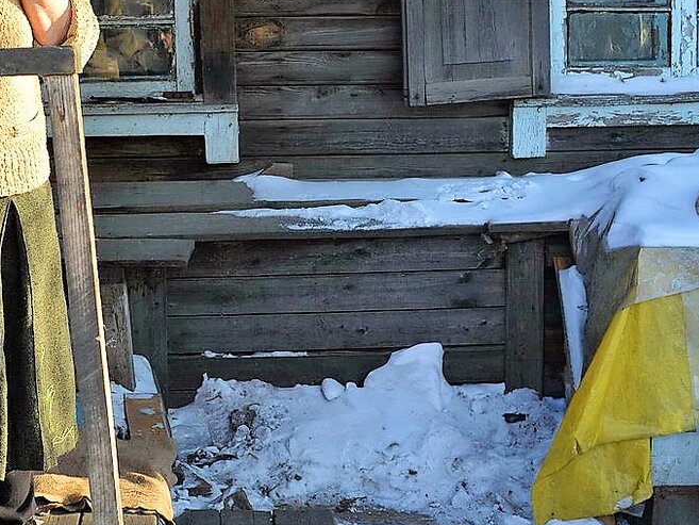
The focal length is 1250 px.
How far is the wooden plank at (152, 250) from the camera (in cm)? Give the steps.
Edge pixels: (96, 250), (192, 252)
Real size ≈ 29.5 cm
Size in the image = sqrt((192 - 96)^2 + (252 - 250)^2) = 96 px
Depth = focal length * real size / size in the image = 1250 * 29.5 / 96 = 384.1 cm
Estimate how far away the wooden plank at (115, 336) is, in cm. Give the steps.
Edge pixels: (112, 268), (122, 386)
Real size ≈ 35.3 cm
Size in the image = sqrt((122 - 112)^2 + (386 - 268)^2) = 118 px
Depth = focal length * real size / size in the image = 1250 * 35.3 / 118 = 373.9 cm
